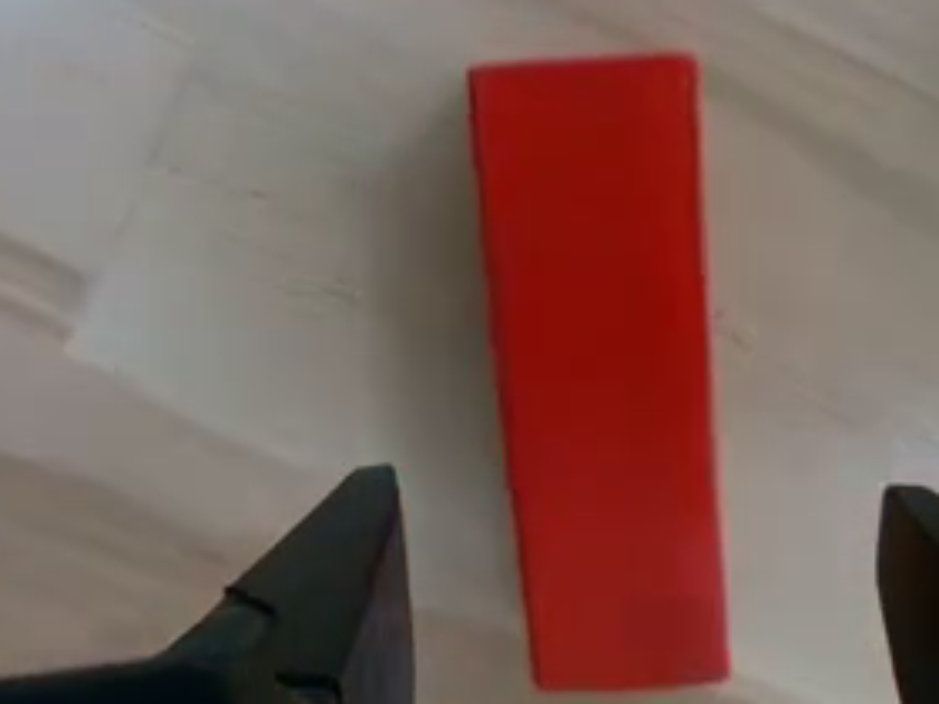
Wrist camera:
How wide is the red bar, so I know how far to open the claw (cm)? Digits only. Answer: 2.4
Give me the longest visible dimension of the red bar. Give it in cm. Digits only. Answer: 7.5
